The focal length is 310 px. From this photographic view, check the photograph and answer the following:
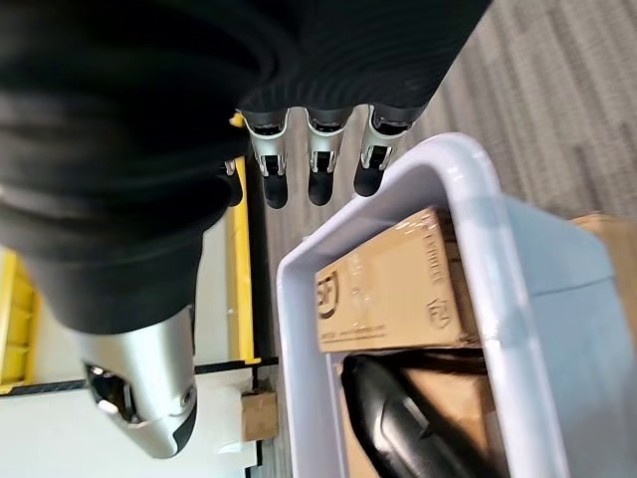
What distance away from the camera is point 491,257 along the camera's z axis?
15.9 cm

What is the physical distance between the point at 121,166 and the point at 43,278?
1.39 inches

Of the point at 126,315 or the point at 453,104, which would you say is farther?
the point at 453,104

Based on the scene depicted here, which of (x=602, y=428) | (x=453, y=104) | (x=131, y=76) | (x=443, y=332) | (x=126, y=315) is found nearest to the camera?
(x=131, y=76)

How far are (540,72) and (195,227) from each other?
2.366ft

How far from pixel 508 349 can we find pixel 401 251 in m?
0.131

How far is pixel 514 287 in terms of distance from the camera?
6.09 inches

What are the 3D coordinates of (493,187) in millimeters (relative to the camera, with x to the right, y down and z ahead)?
(102, -37, 170)

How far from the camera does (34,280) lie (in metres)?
0.073

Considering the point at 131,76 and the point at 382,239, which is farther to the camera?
the point at 382,239

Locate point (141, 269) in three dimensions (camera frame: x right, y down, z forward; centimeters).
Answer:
(-3.7, 0.3, 7.2)

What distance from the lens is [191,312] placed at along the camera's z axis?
3.88 inches

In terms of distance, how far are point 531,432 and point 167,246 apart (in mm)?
173

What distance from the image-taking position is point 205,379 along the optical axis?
147.7cm

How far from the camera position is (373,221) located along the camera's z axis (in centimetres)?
30.1

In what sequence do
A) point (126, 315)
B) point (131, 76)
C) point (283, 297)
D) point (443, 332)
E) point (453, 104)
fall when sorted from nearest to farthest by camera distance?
point (131, 76)
point (126, 315)
point (443, 332)
point (283, 297)
point (453, 104)

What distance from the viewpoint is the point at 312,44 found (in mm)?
67

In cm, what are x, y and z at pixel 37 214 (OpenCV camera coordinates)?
(-5.2, -0.8, 6.0)

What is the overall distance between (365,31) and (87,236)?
0.071m

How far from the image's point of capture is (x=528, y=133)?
0.561m

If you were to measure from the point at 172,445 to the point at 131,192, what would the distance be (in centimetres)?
12.1

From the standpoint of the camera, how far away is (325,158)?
0.162 metres

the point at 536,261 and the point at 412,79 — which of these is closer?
the point at 412,79
